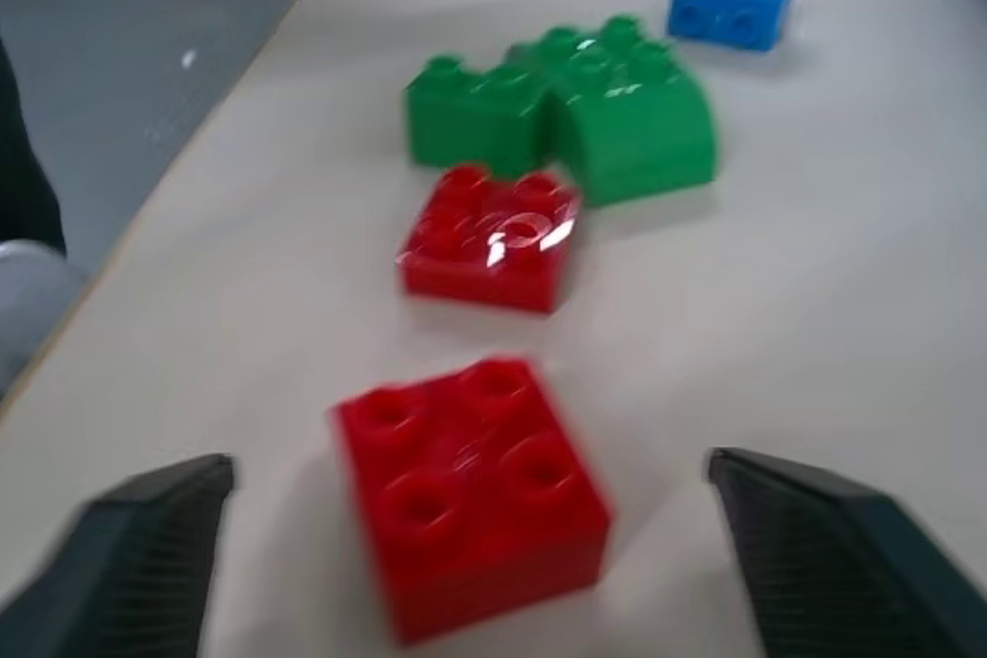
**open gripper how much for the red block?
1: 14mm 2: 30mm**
2

